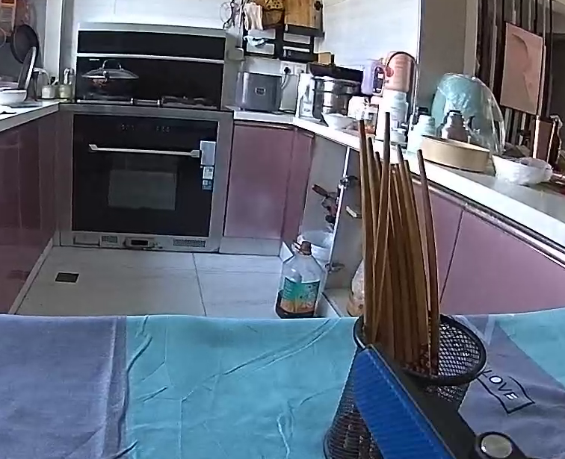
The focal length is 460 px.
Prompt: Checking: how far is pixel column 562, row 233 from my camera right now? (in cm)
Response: 75.5

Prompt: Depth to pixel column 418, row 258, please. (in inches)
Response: 12.2

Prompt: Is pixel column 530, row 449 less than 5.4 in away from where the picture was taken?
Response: Nope.

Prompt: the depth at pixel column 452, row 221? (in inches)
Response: 44.5

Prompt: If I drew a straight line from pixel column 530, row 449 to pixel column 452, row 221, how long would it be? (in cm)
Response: 87.6

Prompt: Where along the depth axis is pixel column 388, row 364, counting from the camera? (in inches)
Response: 4.3

